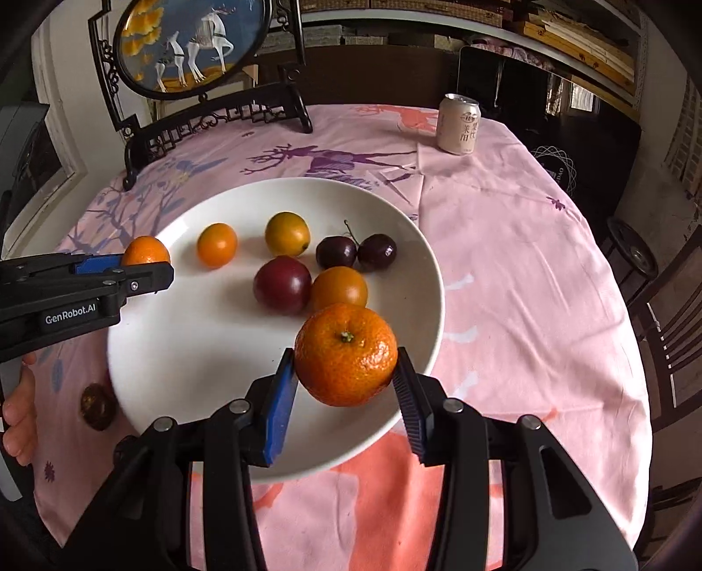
Out of the dark stand located at (294, 99) and point (367, 376), the one further from the camera is the dark stand located at (294, 99).
Measured from the camera, the closer of point (358, 490) and the drink can located at (458, 123) is point (358, 490).
From the lens, point (142, 225) is about 11.1 inches away.
From the viewpoint of this photo, point (551, 183) is 11.7 inches away.
